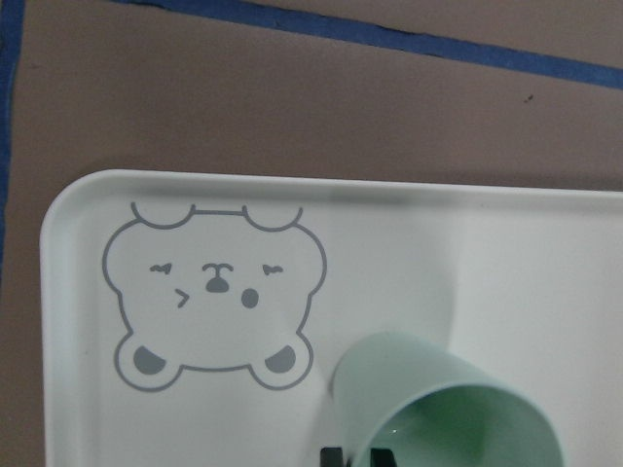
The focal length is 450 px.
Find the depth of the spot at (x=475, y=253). It's about 22.6 cm away.
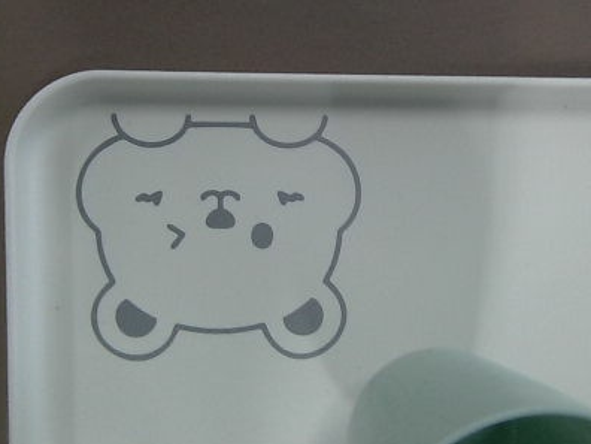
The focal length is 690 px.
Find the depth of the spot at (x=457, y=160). It's about 25.6 cm away.
